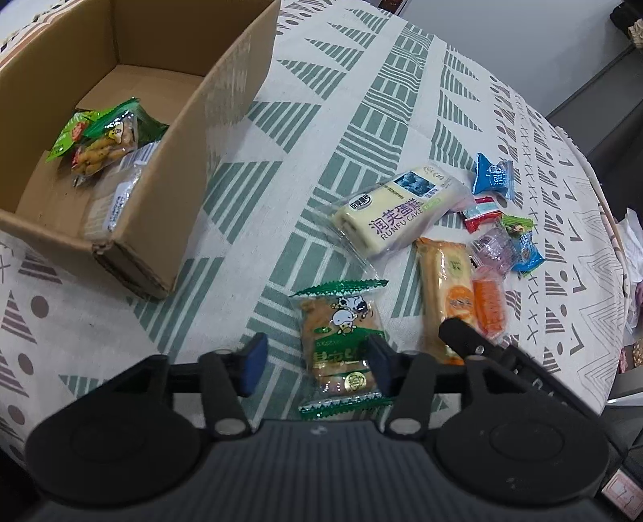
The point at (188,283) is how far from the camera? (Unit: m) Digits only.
0.16
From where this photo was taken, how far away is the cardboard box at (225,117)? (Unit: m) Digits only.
0.15
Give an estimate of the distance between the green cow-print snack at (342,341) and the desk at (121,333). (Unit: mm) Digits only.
127
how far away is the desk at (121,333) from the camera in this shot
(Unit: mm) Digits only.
145
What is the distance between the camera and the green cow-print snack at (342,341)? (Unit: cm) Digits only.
14
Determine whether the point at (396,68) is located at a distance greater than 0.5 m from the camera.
No
